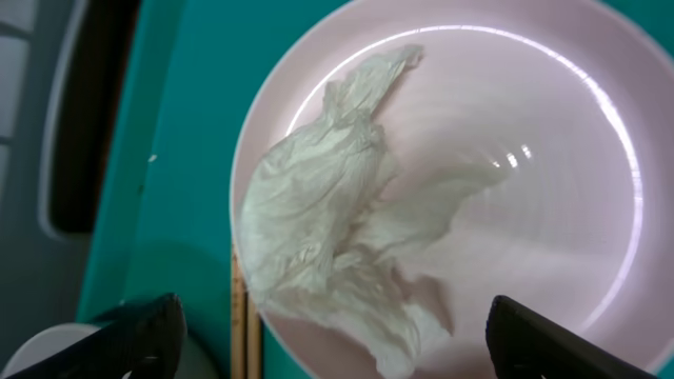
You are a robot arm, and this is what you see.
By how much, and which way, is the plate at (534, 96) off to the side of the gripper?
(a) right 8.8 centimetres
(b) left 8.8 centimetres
(a)
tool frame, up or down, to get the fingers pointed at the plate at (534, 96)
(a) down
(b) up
(b)
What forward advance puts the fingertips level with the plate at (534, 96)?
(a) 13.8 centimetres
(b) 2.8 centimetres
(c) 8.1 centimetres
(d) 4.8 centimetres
(c)
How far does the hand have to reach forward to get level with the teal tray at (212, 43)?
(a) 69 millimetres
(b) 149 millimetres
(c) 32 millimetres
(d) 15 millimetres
(b)
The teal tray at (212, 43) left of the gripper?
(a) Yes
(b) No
(a)
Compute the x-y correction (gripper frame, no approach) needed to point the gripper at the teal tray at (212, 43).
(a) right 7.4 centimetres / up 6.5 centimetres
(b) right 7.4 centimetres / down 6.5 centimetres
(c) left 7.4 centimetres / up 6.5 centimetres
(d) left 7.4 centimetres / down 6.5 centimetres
(c)
